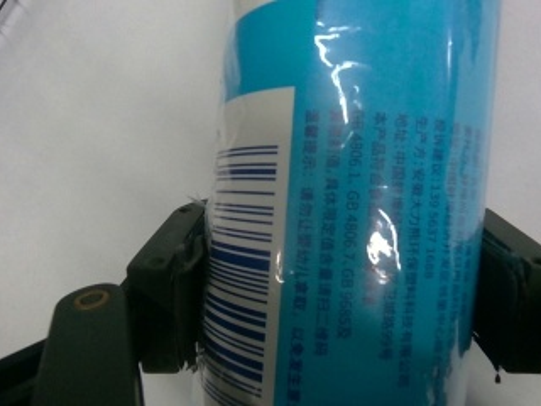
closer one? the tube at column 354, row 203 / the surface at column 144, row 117 The closer one is the tube at column 354, row 203.
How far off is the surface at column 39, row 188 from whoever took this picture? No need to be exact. Around 14 centimetres.
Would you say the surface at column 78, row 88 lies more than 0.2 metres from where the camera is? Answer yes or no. No.
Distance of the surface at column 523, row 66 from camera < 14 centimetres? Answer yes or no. Yes.
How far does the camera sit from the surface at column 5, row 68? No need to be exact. Close to 14 centimetres.
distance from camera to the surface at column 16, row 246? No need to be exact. Depth: 14 centimetres.
